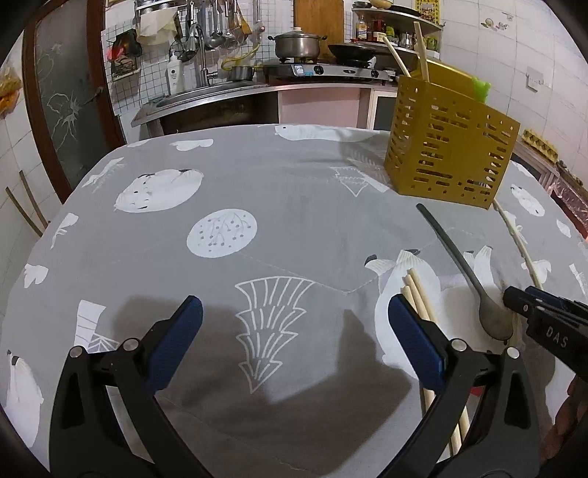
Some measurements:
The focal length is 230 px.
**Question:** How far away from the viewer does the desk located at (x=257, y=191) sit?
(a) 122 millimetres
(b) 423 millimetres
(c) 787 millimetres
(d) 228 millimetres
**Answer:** d

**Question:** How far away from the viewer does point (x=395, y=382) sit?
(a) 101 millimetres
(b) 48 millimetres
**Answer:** a

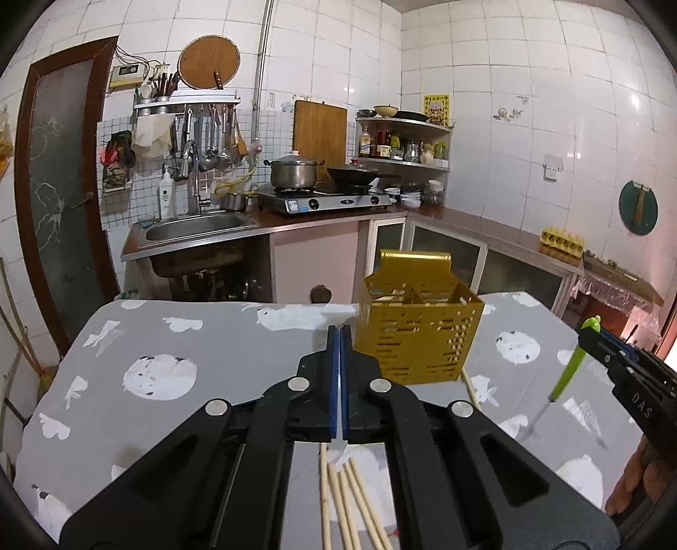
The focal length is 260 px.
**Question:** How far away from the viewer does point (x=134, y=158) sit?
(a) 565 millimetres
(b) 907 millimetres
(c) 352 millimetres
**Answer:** b

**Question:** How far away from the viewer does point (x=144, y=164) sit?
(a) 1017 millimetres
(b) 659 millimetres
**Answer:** a

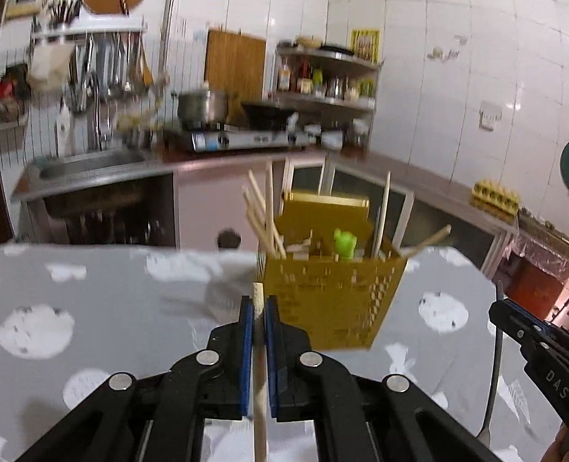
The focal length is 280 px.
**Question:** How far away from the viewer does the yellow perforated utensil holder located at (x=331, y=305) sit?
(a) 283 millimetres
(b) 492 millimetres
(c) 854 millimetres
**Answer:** a

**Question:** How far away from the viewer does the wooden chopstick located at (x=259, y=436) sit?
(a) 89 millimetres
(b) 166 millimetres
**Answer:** a

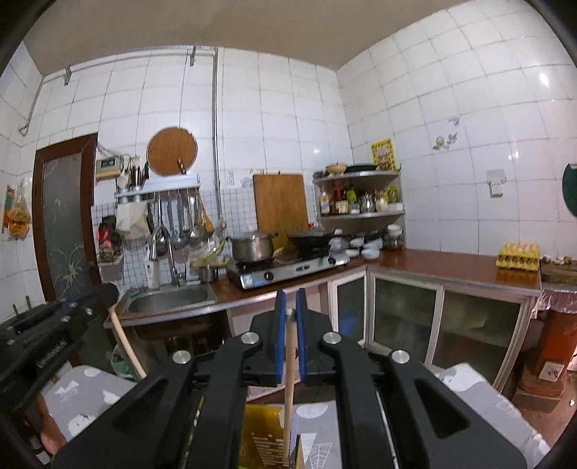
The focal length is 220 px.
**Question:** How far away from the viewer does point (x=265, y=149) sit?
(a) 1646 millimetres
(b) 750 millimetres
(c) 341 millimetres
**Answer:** a

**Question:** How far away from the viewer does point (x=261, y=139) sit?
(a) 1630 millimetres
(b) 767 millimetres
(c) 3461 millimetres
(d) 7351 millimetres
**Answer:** a

